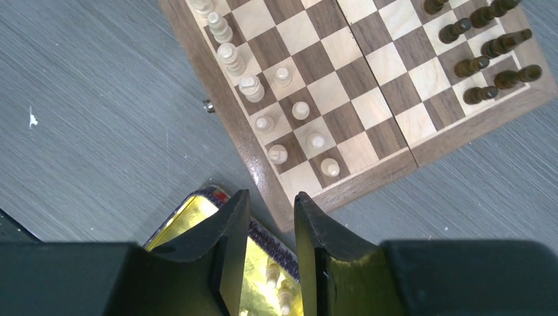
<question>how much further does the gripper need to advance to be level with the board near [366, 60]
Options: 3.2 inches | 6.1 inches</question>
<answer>6.1 inches</answer>
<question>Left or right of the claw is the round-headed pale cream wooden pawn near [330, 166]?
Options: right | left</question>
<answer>right</answer>
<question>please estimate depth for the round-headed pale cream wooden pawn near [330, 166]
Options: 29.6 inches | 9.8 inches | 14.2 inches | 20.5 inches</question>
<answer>9.8 inches</answer>
